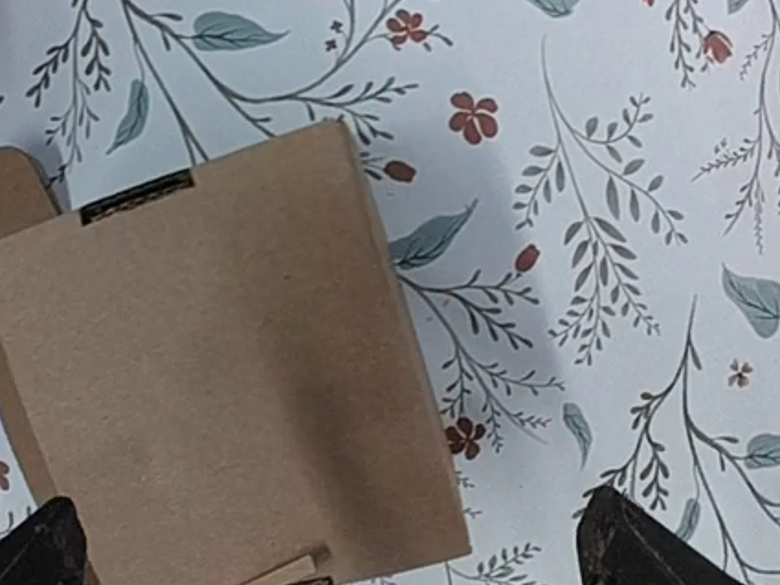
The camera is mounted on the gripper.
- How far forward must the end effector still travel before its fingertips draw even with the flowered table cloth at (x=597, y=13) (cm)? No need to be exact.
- 14 cm
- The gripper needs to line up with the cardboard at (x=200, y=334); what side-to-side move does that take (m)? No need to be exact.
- 0.03 m left
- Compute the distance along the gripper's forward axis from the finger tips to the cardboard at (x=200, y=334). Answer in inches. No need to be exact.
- 2 in
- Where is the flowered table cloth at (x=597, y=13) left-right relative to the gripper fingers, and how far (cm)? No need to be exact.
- 9 cm right
